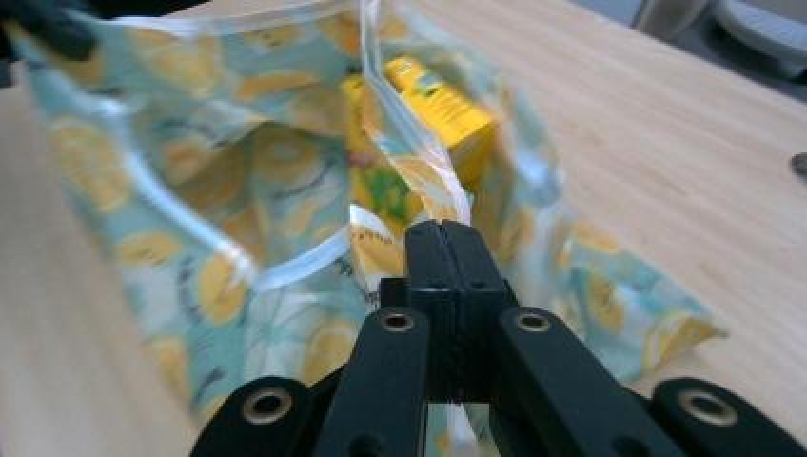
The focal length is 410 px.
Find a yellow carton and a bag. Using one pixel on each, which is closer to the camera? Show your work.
Yellow carton: at (450, 113), depth ≈ 17.7 cm
Bag: at (200, 119), depth ≈ 23.2 cm
Compare the depths: 17.7 < 23.2
Closer: yellow carton
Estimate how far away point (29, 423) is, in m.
0.204
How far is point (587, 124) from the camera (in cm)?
34.0
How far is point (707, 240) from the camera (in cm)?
27.3
